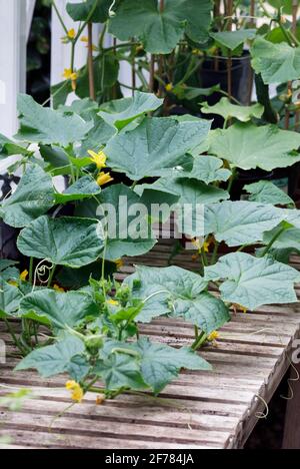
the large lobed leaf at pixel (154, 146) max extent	0.18 meters
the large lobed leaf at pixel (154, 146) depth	2.57 meters
